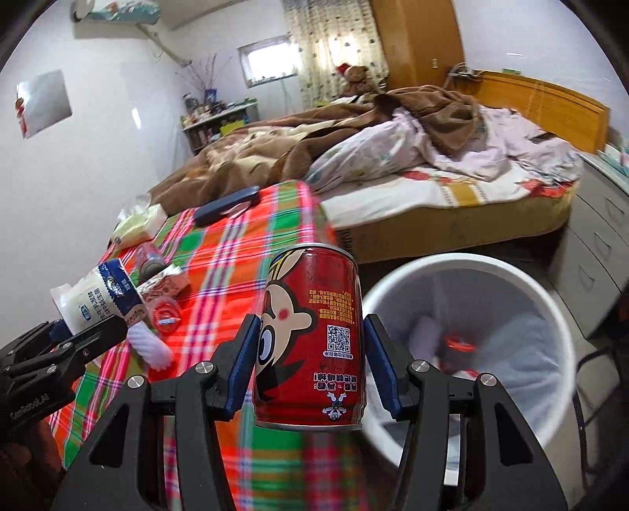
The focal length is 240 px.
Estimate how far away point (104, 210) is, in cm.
109.7
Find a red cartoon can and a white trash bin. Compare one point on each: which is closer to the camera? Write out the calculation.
Red cartoon can: at (311, 334), depth ≈ 9.0 cm
White trash bin: at (491, 275), depth ≈ 22.4 cm
Depths: 9.0 < 22.4
Answer: red cartoon can
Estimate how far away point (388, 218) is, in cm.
58.3
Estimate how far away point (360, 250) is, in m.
0.638
